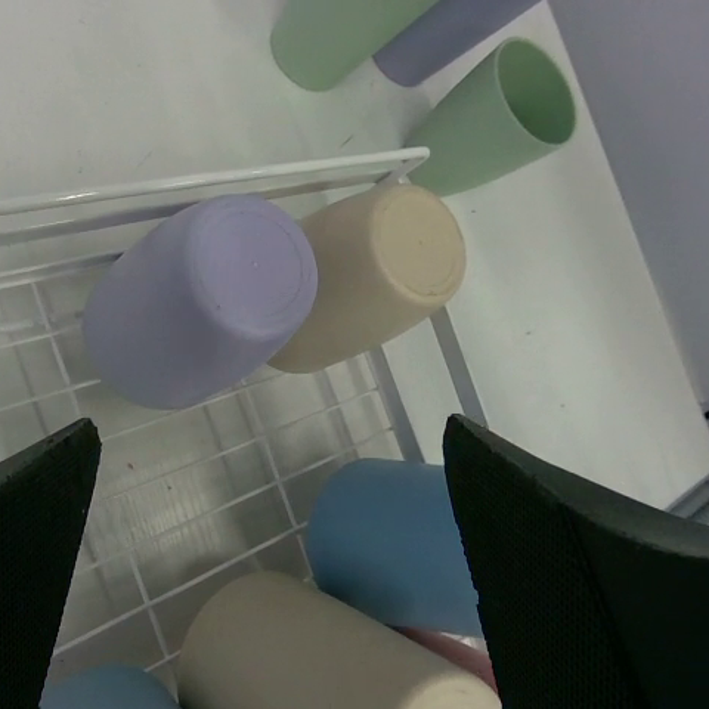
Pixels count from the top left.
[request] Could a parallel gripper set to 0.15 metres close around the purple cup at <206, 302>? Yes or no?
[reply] Yes.
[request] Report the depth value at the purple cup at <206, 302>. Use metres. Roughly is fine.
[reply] About 0.18 metres.
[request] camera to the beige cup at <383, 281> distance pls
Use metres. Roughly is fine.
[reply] About 0.22 metres.
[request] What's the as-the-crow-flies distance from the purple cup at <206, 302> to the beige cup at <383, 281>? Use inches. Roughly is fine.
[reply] About 3 inches.
